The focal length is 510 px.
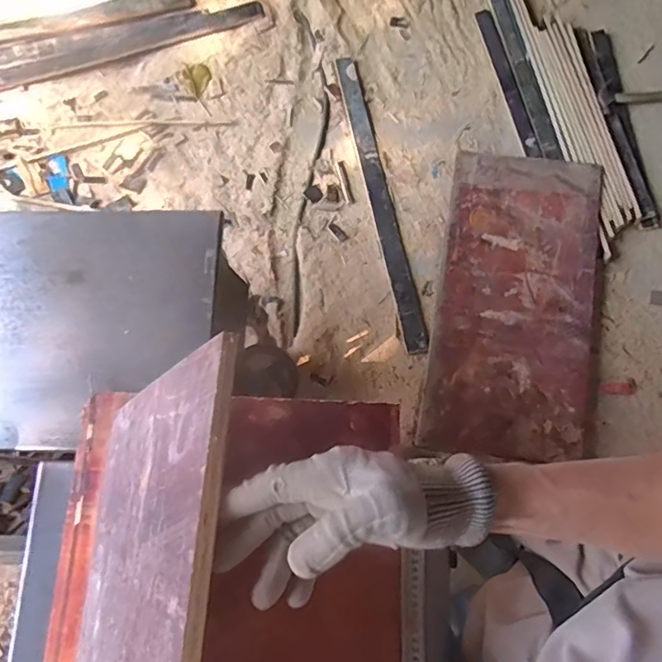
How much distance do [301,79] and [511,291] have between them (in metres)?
1.039

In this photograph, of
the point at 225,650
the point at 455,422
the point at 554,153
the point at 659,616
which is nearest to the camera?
the point at 659,616

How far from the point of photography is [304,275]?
164.0 cm

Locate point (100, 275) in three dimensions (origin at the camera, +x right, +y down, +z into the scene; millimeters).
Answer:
(-359, -83, 837)

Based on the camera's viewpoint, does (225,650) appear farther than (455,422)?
No

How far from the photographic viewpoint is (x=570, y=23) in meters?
1.875

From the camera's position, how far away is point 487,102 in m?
1.799

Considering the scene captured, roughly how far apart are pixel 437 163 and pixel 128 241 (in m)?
1.206

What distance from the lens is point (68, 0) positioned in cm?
197.9

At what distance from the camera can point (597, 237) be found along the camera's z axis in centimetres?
158.0

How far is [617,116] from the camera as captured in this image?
173.3 centimetres

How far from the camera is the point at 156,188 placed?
1.741m

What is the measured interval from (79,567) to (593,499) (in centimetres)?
65.4

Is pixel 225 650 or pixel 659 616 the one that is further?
pixel 225 650

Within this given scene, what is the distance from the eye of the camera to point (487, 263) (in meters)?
1.576

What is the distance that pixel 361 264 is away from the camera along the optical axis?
1631 millimetres

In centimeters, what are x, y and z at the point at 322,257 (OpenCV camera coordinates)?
(-2.3, -22.5, 164.2)

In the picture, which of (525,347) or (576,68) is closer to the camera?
(525,347)

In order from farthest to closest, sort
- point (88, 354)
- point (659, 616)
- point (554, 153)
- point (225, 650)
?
point (554, 153) > point (88, 354) > point (225, 650) > point (659, 616)

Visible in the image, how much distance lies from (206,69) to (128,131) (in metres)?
0.341

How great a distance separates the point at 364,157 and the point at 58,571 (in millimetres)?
1474

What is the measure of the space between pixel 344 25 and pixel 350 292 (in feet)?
3.198

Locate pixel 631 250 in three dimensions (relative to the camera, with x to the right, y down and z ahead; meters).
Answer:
(0.958, -0.252, 1.620)
